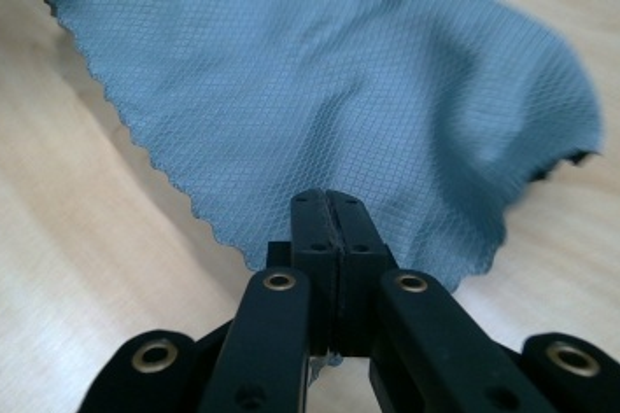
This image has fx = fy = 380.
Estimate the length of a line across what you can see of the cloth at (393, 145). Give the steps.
Actual size ≈ 16.6 cm
Edge pixels: (137, 145), (598, 145)
Size in the image = 598 - 137 = 461 px
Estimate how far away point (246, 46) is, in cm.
17.6
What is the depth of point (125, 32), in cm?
17.2
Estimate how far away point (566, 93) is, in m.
0.142
